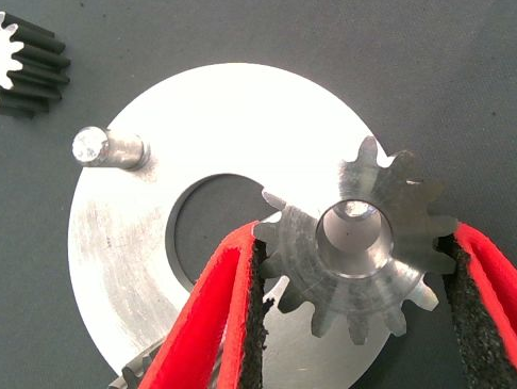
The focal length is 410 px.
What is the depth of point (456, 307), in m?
0.083
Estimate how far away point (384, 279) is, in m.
0.081
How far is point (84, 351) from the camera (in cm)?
16.2
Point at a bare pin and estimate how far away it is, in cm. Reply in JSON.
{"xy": [104, 146], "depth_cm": 14.0}
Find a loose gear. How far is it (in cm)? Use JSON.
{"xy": [10, 60], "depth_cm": 15.9}
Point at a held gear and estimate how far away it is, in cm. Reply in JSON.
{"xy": [354, 254], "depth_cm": 8.7}
